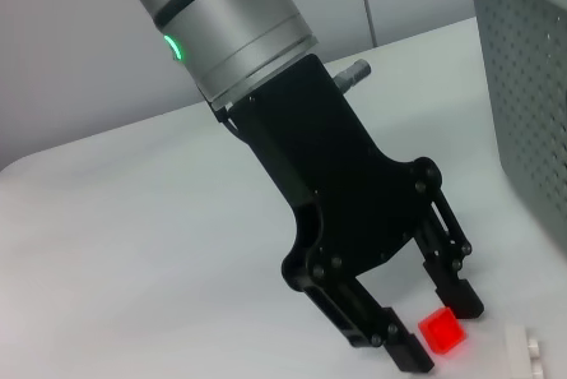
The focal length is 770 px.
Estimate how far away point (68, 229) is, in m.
0.55
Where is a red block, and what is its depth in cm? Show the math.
Location: (440, 331)
Edge pixels: (431, 315), (453, 348)
Span in the image = sqrt((453 - 431)**2 + (348 - 315)**2) = 40 px
True span ~ 1.8 cm
Distance from the camera = focal length * true span / span in the image = 770 * 1.8 / 40 = 34.6 cm
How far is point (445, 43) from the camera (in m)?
0.66
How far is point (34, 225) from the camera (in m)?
0.56
